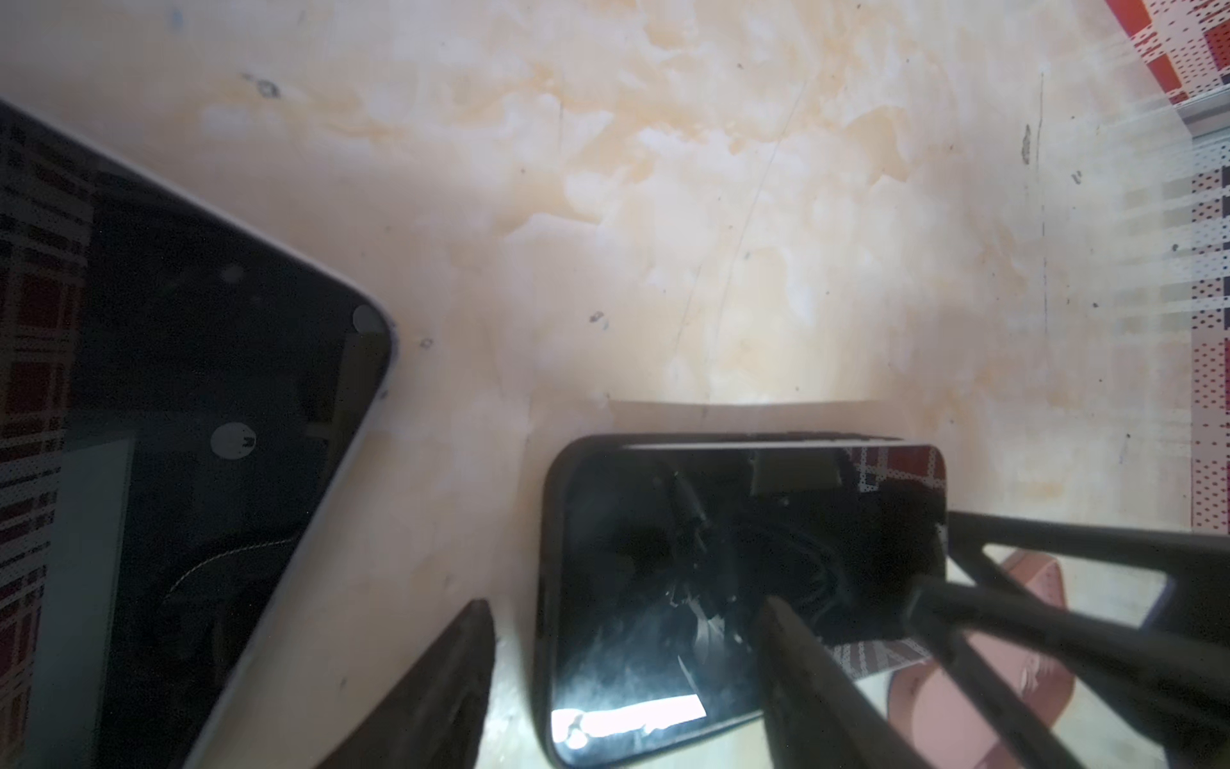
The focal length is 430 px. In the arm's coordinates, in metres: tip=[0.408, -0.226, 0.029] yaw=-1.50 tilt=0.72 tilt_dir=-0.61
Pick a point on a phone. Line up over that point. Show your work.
Phone: at (689, 527)
Going straight down, the gripper lands at: (603, 615)
Error right in the image ≈ 0.023 m
Error up in the image ≈ 0.016 m
Image right, in the arm's axes = (cos(yaw), sin(yaw)) = (cos(-1.50), sin(-1.50)) = (0.071, -0.997)
Image up, in the arm's axes = (-sin(yaw), cos(yaw)) = (0.997, 0.071)
Move = error right × image right + error up × image up = 0.023 × (0.071, -0.997) + 0.016 × (0.997, 0.071) = (0.018, -0.022) m
Target = tip + move = (0.408, -0.226) + (0.018, -0.022) = (0.426, -0.248) m
Length of the move = √(0.018² + (-0.022)²) = 0.028 m
Already lined up (within 0.02 m)? 0.028 ≥ 0.02, so no
